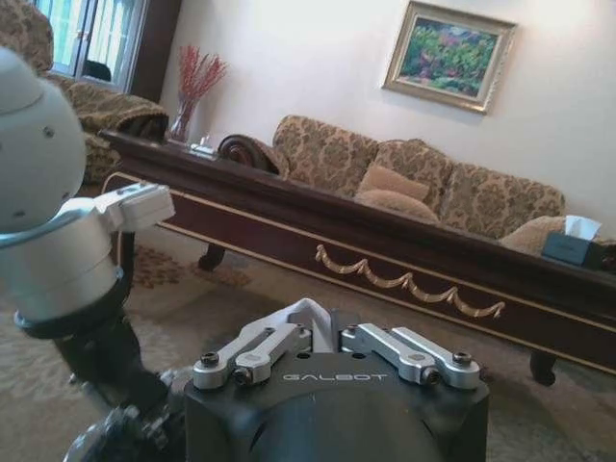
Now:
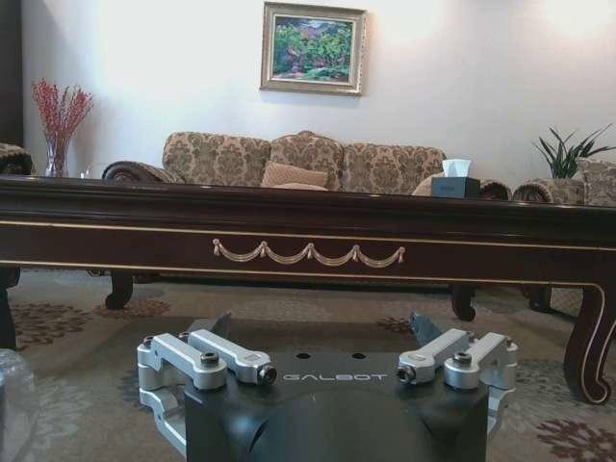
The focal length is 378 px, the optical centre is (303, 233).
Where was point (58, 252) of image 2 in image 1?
[183, 220]
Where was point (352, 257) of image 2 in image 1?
[447, 298]
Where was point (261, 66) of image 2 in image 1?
[389, 65]
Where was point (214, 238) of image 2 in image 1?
[318, 243]
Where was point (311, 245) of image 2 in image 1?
[409, 276]
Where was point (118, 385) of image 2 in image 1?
[202, 346]
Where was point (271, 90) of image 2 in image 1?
[393, 91]
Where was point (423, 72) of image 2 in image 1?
[564, 102]
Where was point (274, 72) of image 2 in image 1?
[401, 73]
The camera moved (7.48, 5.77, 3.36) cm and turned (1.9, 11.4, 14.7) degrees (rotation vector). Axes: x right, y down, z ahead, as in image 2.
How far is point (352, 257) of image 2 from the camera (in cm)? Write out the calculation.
Same point in image 1: (447, 298)
Lens distortion: small
Without the rotation = (447, 298) rotated by (-1.9, -11.4, -14.7) degrees = (380, 279)
Disparity in x = 380 − 352 = 28 px
Pixels from centre = 380 − 303 = 77 px
Depth = (focal length × move right − pixels from centre × move ahead) / disparity = (378 × 7.48 − 77 × 3.36) / 28 = (2827.44 − 258.72) / 28 = 2568.72 / 28 = 91.7 cm
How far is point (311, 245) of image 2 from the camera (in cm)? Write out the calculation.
Same point in image 1: (409, 276)
Lens distortion: small
Without the rotation = (409, 276) rotated by (-1.9, -11.4, -14.7) degrees = (341, 269)
Disparity in x = 341 − 311 = 30 px
Pixels from centre = 341 − 303 = 38 px
Depth = (focal length × move right − pixels from centre × move ahead) / disparity = (378 × 7.48 − 38 × 3.36) / 30 = (2827.44 − 127.68) / 30 = 2699.76 / 30 = 90.0 cm
